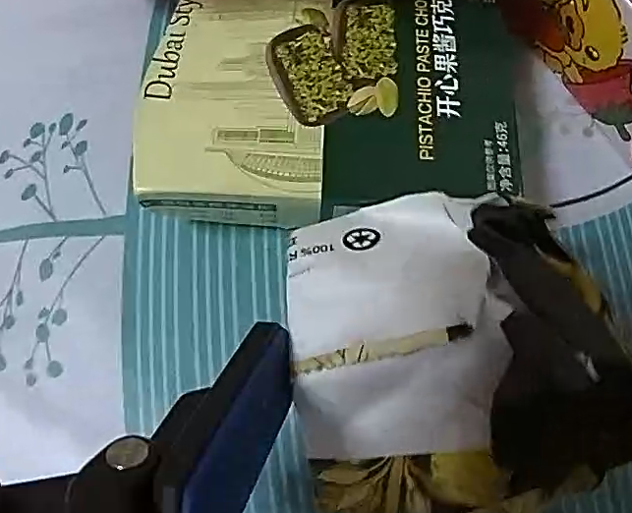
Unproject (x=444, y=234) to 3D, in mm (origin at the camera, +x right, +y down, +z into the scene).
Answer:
(26, -4, 122)

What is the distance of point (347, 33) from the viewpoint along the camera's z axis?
0.148 metres

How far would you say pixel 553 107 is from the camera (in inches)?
6.97

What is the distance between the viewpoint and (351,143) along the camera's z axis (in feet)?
0.457

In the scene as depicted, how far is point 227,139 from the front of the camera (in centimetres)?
14.1

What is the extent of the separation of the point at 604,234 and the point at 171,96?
0.127 metres

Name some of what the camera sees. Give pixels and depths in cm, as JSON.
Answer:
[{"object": "crumpled white-and-black wrapper", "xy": [469, 358], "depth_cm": 11.0}]

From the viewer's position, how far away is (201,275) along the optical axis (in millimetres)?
166

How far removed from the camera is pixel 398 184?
0.448 feet

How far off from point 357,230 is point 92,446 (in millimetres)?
95

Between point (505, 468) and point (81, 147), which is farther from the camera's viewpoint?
point (81, 147)

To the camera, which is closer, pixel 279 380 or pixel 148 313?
pixel 279 380

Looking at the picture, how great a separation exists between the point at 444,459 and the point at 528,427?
0.018m

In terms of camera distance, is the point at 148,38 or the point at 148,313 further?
the point at 148,38

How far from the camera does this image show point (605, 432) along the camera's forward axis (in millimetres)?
101

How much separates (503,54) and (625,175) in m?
0.060

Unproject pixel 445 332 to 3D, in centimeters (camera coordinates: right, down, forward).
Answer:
(2.4, 1.5, 11.3)

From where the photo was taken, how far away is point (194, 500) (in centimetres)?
7.8
